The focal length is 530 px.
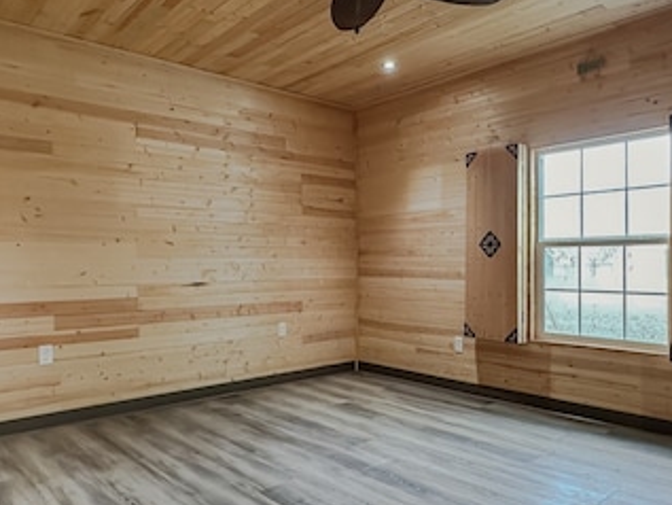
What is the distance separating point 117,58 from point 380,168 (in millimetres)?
2616

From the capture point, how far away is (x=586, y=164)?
4116 millimetres

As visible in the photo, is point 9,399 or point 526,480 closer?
point 526,480

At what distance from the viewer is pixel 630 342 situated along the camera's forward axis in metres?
3.77

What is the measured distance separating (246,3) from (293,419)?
2929mm

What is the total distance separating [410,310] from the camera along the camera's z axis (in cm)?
528

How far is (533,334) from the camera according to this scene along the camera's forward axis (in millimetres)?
4286

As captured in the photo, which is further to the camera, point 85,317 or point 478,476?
point 85,317

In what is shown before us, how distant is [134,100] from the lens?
4472 millimetres

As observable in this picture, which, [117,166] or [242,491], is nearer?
[242,491]

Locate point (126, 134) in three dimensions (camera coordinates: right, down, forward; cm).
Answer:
(-166, -93, 442)

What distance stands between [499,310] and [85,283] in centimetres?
328

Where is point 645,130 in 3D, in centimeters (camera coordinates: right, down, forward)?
(221, -86, 367)

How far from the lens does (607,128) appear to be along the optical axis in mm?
3868

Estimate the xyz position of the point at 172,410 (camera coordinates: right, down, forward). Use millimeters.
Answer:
(-1296, 1283, 4365)

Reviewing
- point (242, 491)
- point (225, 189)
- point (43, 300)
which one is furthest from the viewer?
point (225, 189)

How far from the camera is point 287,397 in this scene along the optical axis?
4.69 metres

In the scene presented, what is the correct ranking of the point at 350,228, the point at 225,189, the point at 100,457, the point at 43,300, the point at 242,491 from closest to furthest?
the point at 242,491 < the point at 100,457 < the point at 43,300 < the point at 225,189 < the point at 350,228

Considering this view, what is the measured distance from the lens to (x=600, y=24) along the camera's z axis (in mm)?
3745

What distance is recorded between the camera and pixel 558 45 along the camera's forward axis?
410cm

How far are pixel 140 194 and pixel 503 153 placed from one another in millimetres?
3020

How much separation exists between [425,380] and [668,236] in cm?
252

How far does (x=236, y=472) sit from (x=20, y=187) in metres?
2.56
